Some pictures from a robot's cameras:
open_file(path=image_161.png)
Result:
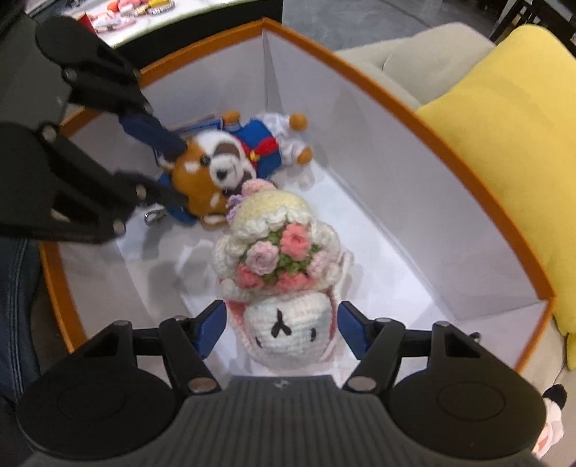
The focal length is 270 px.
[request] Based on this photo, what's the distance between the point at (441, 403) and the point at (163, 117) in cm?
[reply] 25.2 cm
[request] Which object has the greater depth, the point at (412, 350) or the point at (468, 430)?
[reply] the point at (412, 350)
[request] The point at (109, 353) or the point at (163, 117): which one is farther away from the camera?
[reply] the point at (163, 117)
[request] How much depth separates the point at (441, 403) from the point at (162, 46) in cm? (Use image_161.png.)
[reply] 37.2 cm
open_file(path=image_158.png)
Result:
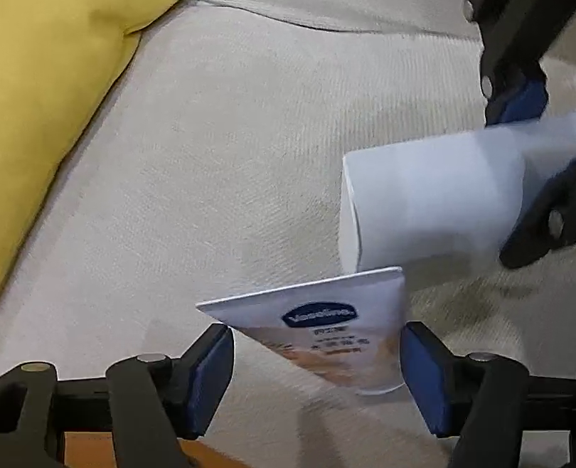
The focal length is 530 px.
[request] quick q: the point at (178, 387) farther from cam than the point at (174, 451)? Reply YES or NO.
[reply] YES
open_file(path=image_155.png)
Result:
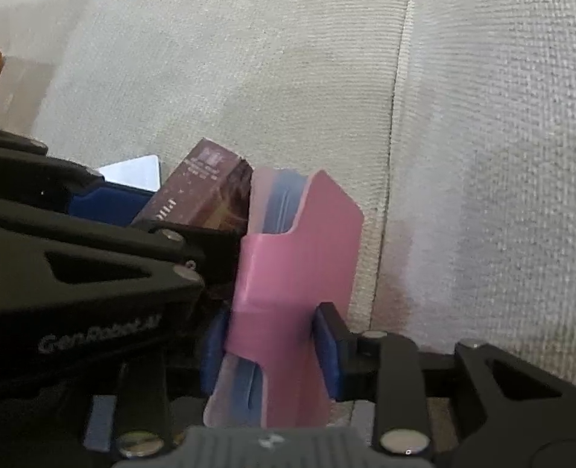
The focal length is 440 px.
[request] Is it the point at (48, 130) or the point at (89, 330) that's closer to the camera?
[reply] the point at (89, 330)
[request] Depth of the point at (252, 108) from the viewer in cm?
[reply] 18.9 cm
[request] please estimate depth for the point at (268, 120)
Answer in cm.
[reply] 18.7 cm
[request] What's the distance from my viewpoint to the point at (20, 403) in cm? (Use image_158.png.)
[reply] 8.6 cm
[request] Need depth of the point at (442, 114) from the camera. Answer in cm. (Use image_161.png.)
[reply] 23.4 cm
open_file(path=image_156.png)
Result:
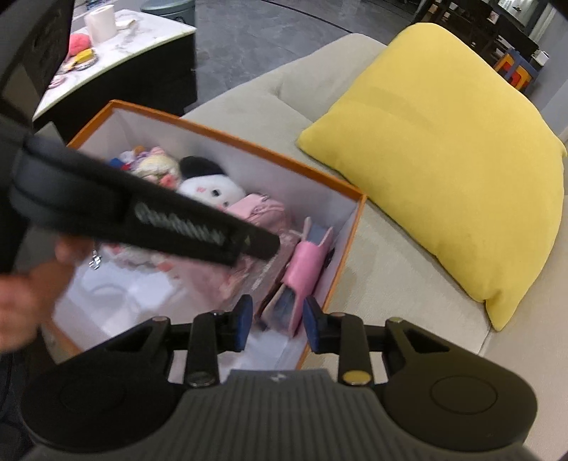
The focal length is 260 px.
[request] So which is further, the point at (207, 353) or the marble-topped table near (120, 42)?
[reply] the marble-topped table near (120, 42)
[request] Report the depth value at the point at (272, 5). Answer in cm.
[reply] 169.8 cm
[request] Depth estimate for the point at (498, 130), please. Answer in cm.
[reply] 22.6 cm
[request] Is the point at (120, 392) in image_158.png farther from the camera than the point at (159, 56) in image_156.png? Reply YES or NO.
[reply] NO
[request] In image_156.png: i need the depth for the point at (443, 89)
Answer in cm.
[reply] 24.8 cm
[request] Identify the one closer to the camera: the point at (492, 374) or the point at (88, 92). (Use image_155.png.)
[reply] the point at (492, 374)
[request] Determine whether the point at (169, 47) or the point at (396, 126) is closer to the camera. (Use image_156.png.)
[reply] the point at (396, 126)
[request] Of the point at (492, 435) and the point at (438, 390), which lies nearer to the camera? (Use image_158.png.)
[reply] the point at (492, 435)
